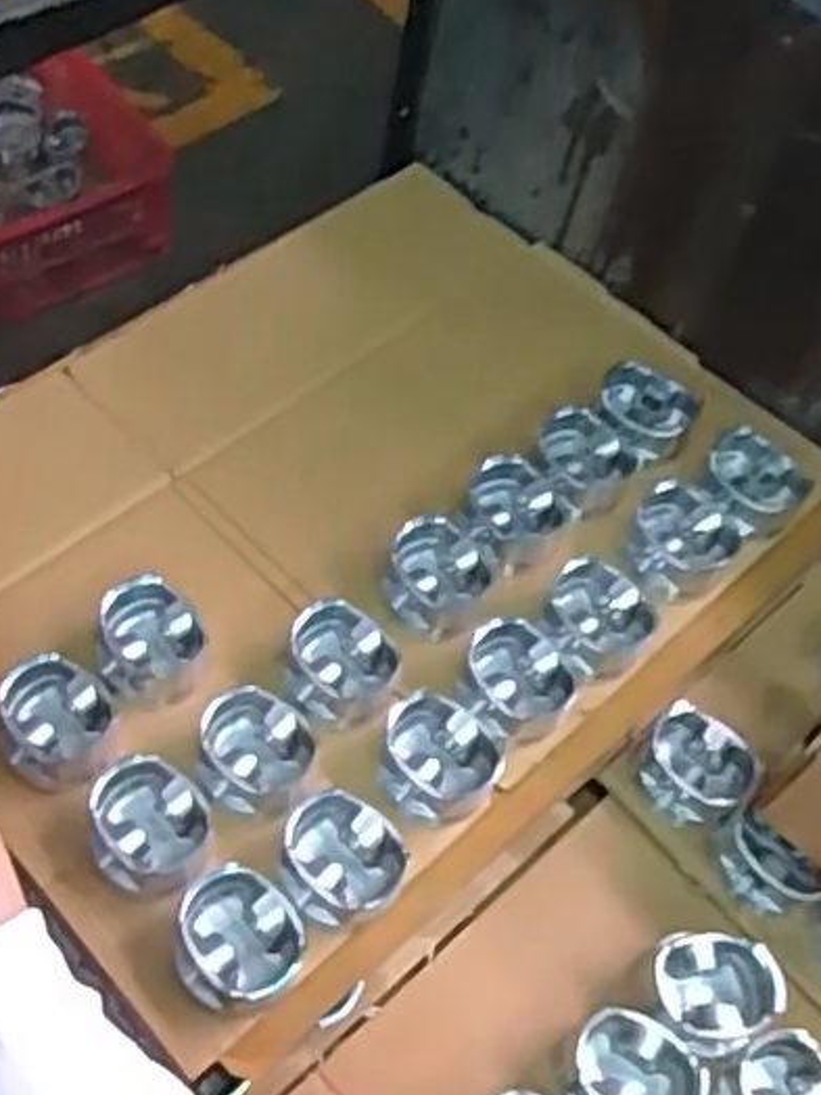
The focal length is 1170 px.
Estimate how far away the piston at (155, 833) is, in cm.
71.9
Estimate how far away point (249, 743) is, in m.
0.73
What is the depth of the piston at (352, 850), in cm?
71.9
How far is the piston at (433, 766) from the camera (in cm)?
76.5
